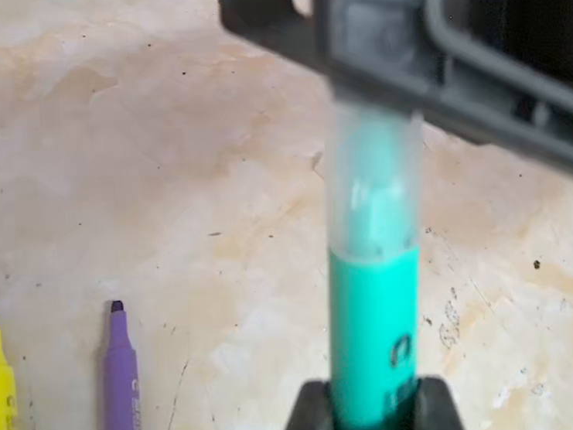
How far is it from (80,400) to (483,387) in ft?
0.723

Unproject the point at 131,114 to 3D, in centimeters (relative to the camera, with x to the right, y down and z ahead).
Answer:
(-10.3, -6.7, 37.2)

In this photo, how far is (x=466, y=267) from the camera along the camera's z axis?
367 mm

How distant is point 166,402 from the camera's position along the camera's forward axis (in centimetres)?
29.0

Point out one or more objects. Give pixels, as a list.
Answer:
- teal pen [373, 323]
- clear cap [373, 178]

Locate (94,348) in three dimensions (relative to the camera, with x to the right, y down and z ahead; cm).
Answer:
(-9.3, 5.9, 29.6)

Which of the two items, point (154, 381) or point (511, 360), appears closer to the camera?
point (154, 381)

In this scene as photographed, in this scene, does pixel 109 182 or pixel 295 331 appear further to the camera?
pixel 109 182

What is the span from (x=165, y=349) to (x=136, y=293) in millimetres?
34

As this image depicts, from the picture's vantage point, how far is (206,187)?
1.166 ft

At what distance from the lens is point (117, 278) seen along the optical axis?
31.4cm

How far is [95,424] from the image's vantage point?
0.280 meters

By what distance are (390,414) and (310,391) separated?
1.2 centimetres

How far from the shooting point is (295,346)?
12.42 inches

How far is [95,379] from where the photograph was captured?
0.289 m

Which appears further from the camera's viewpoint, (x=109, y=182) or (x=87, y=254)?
(x=109, y=182)

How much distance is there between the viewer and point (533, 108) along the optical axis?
2.36 inches

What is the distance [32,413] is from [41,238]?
0.277 feet
